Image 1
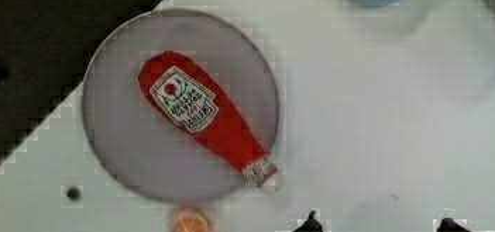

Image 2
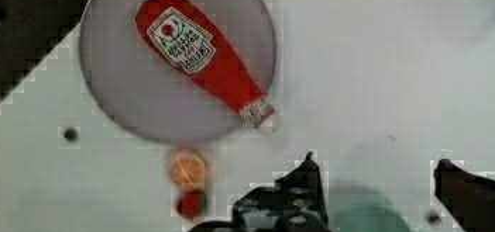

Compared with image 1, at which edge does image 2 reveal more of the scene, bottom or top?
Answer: Bottom.
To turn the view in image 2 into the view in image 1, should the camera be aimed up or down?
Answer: Up.
